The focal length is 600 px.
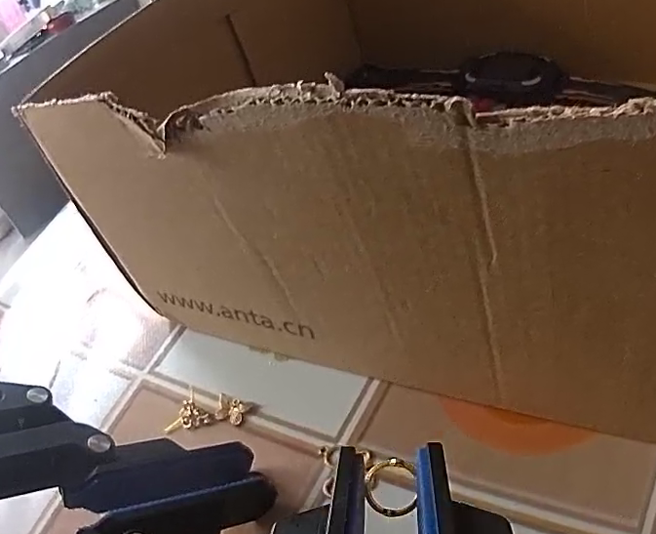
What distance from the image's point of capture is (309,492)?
179mm

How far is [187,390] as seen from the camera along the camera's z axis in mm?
226

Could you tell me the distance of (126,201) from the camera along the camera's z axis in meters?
0.19

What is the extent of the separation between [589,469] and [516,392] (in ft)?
0.10

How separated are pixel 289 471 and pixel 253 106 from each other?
11.6cm

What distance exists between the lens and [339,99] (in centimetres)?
11.7

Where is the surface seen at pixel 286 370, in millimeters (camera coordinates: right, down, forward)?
(-16, 37, 218)

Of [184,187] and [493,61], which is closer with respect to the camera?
[184,187]

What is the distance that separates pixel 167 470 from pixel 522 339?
0.11m

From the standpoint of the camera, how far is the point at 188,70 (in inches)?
9.60

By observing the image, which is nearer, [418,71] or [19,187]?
[418,71]

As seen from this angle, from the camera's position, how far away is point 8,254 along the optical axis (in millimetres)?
1416

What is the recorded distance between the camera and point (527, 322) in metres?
0.14

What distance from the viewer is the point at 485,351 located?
6.28 inches

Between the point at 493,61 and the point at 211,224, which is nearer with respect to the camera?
the point at 211,224

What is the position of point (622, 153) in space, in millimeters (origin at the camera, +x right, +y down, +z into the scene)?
(51, -21, 96)

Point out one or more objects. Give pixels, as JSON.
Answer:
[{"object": "thin gold hoop", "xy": [389, 490]}]
